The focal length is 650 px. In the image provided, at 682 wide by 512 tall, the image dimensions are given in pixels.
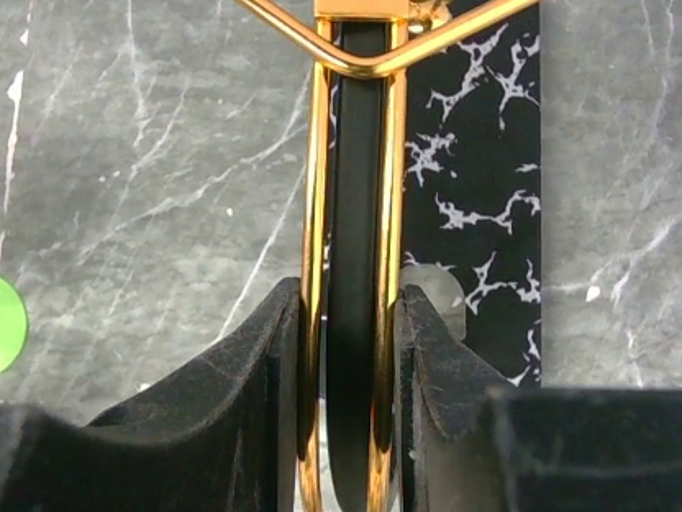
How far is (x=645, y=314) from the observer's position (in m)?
0.397

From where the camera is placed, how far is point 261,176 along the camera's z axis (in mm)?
432

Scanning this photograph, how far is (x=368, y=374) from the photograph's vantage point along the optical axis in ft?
0.445

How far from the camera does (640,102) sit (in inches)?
15.56

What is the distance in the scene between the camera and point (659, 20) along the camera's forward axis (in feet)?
1.288

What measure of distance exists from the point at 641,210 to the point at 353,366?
0.326 m

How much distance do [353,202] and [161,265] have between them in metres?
0.337

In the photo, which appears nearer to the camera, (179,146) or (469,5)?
(469,5)

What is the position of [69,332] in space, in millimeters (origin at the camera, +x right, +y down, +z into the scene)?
(-184, 51, 453)

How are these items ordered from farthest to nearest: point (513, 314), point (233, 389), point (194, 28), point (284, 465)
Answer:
point (194, 28)
point (513, 314)
point (284, 465)
point (233, 389)

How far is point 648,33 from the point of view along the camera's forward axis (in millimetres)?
394

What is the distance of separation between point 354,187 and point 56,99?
0.393 m

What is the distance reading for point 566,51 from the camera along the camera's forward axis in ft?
1.316

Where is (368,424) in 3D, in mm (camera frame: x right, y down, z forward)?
(6, 35, 138)

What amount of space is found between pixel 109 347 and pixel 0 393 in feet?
0.278

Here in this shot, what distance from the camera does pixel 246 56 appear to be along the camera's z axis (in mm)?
433

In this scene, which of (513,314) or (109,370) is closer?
(513,314)

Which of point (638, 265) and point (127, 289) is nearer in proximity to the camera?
point (638, 265)

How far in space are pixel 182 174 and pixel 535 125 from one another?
0.234 meters

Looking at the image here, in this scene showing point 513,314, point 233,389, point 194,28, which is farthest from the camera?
point 194,28

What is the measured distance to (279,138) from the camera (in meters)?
0.430

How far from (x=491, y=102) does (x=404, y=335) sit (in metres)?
0.306

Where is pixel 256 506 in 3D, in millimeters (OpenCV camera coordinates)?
(-11, 32, 87)
